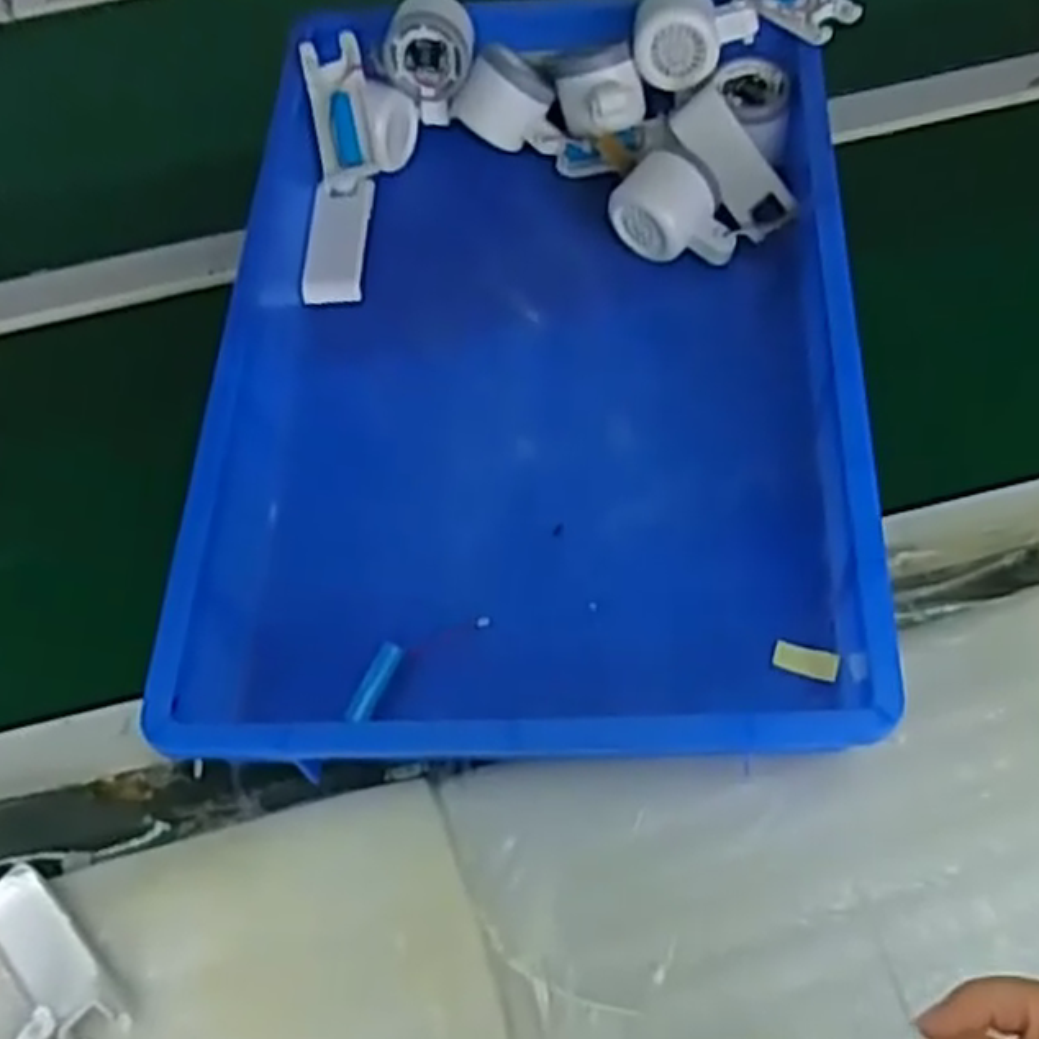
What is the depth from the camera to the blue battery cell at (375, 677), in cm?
60.5
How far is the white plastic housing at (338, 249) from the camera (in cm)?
76.5
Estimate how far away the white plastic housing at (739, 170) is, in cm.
74.3
